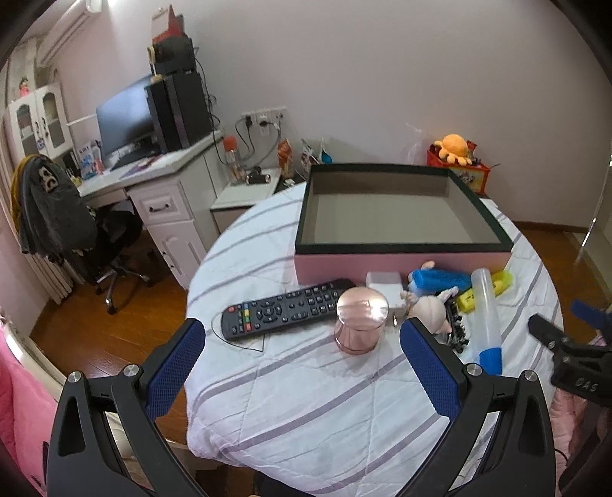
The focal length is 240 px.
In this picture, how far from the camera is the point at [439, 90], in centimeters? roughly 86.3 centimeters
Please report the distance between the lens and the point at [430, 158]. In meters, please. roughly 1.067 meters
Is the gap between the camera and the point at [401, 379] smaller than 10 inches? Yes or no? yes
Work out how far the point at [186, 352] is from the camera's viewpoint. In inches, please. roughly 3.4 inches
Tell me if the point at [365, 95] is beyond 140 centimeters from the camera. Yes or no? no
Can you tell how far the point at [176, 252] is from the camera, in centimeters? roughly 104.5 centimeters
